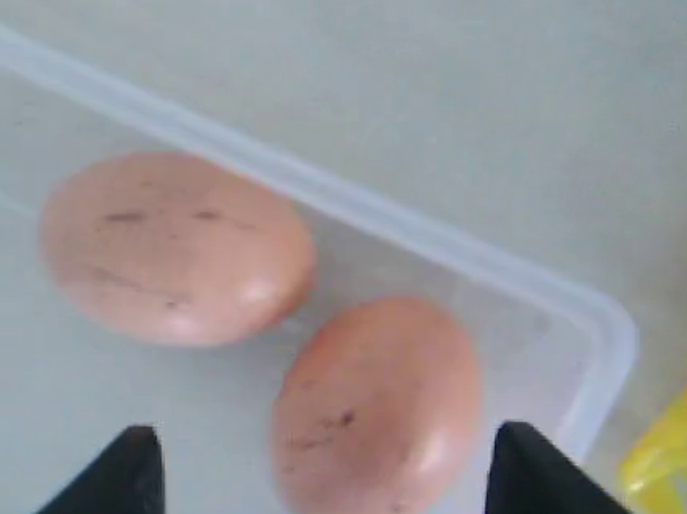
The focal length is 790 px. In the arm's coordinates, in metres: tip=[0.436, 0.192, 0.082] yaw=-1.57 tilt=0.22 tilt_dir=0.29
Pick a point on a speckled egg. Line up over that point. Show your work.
Speckled egg: pixel (377, 414)
Where the gripper would land: (337, 398)
Gap right in the image ≈ 0.008 m
Gap up in the image ≈ -0.002 m
Image right, in the arm's axes = (cos(yaw), sin(yaw)) = (cos(-1.57), sin(-1.57)) = (0.001, -1.000)
Image up, in the arm's axes = (-sin(yaw), cos(yaw)) = (1.000, 0.001)
Move = gap right × image right + gap up × image up = 0.008 × (0.001, -1.000) + (-0.002) × (1.000, 0.001) = (-0.002, -0.008) m
Target = tip + move = (0.436, 0.192) + (-0.002, -0.008) = (0.434, 0.184) m
Length of the move = √((-0.002)² + (-0.008)²) = 0.008 m
Lined up before moving (within 0.02 m)? 0.008 < 0.02, so yes
